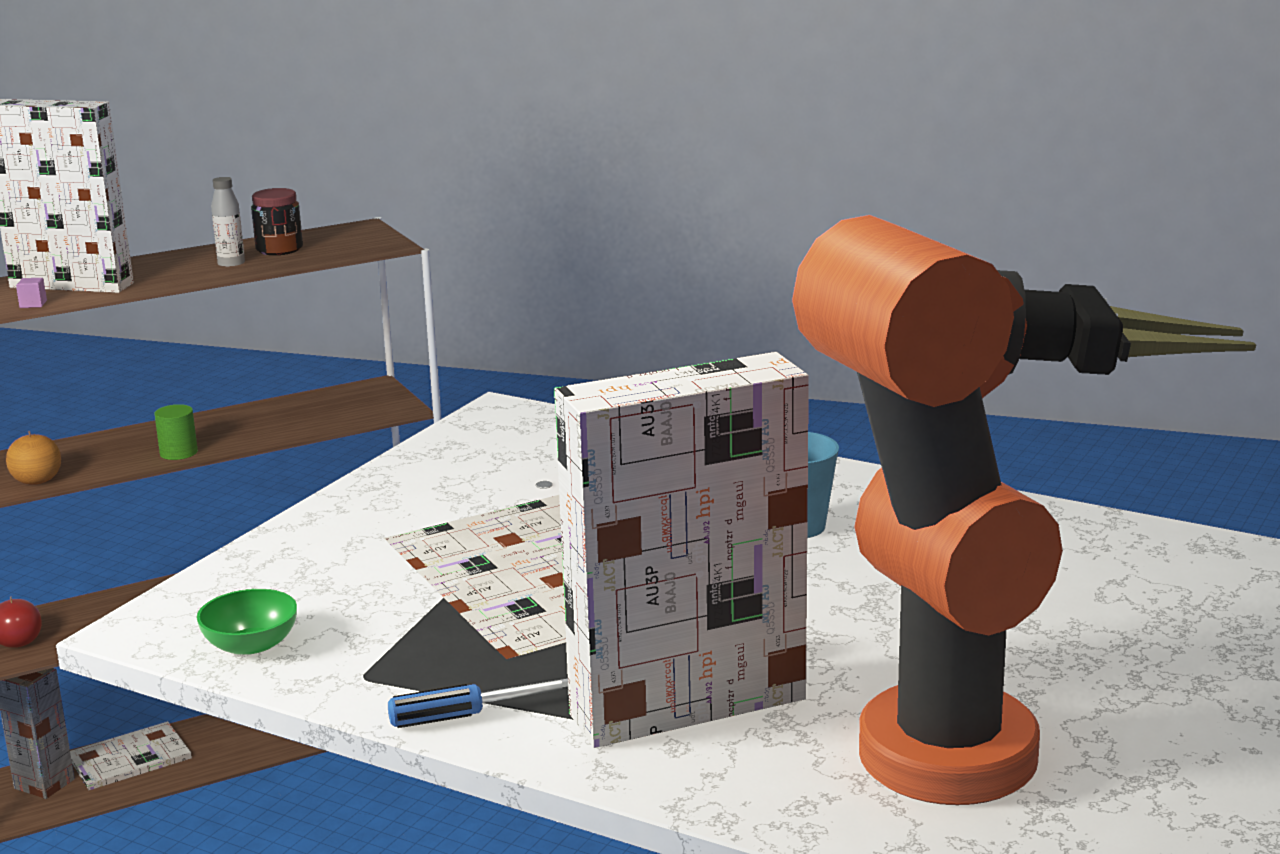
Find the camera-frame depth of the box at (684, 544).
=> 150 cm
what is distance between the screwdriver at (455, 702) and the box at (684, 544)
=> 25 cm
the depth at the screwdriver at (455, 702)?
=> 157 cm
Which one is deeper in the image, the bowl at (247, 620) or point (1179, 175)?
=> Point (1179, 175)
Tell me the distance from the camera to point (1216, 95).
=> 423 cm
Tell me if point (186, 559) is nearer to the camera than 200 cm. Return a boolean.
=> False
